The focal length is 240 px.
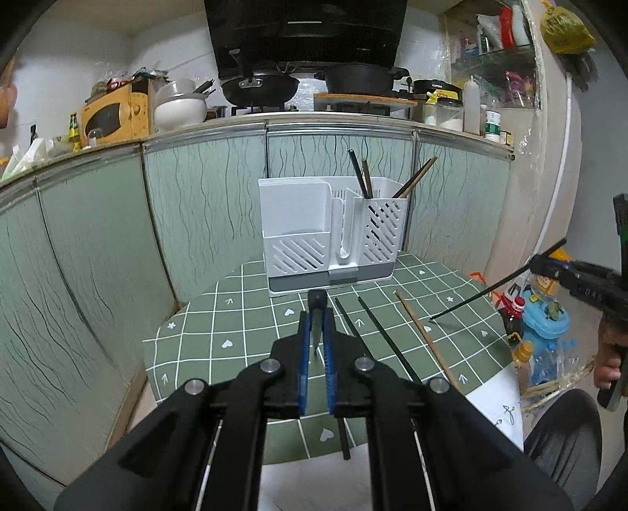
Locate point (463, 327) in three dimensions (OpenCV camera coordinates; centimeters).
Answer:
(24.7, 11.0, 33.2)

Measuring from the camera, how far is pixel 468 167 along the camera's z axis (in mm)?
650

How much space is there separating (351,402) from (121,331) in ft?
2.613

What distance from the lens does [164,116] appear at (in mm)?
560

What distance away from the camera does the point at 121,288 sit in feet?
1.864

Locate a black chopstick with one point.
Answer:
(490, 290)

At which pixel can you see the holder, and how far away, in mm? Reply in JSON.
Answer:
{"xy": [309, 219], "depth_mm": 373}

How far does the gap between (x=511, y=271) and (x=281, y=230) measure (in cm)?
88.3

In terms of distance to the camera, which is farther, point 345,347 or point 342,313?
point 342,313

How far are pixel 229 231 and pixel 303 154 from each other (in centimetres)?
34.9

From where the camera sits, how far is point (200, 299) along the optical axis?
1.269 feet

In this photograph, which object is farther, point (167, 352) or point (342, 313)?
point (342, 313)

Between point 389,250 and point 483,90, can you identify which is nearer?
point 389,250

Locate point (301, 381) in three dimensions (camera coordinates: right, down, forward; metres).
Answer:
(-0.004, 0.037, 0.069)

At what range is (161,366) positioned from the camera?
26.3 centimetres

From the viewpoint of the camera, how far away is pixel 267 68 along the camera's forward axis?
0.730 metres

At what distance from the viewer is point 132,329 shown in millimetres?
607

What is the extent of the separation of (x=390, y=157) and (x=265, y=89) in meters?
0.525

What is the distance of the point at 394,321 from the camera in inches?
13.90
